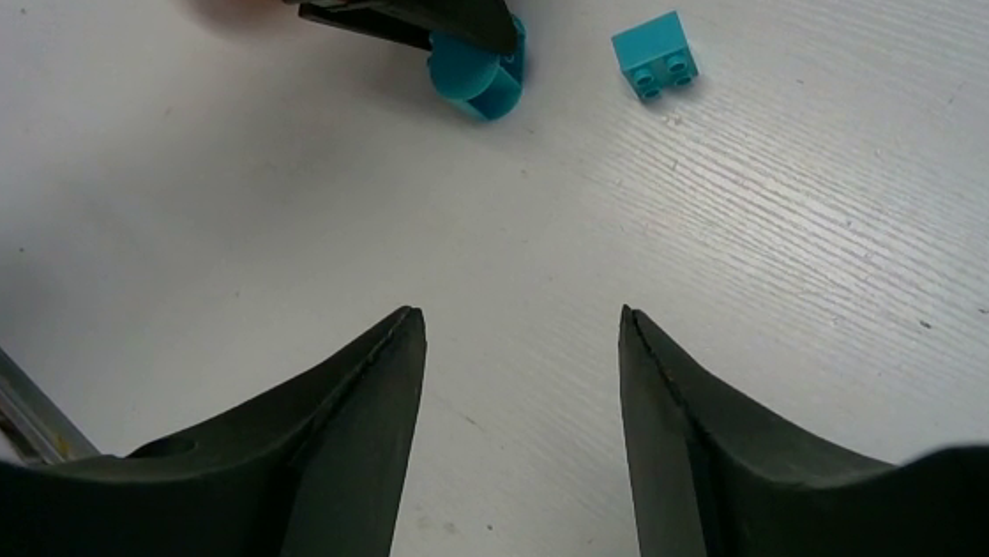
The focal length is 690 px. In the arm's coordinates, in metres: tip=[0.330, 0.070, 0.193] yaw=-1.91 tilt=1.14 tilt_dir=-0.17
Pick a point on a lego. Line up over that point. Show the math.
Lego: at (652, 52)
Spot straight below the gripper: (671, 369)
Error right in the picture: about 0.003 m
Error up in the picture: about 0.138 m
Picture right, in the arm's axes = (cos(yaw), sin(yaw)) = (cos(-1.91), sin(-1.91)) = (-0.333, -0.943)
Picture up, in the arm's axes = (-sin(yaw), cos(yaw)) = (0.943, -0.333)
Move = error right * picture right + error up * picture up = 0.003 * (-0.333, -0.943) + 0.138 * (0.943, -0.333) = (0.129, -0.049) m
Goal = tip + move = (0.330, 0.070) + (0.129, -0.049) = (0.459, 0.021) m
Distance to move = sqrt(0.129^2 + (-0.049)^2) = 0.138 m
Already lined up (within 0.02 m)? 0.138 >= 0.02, so no
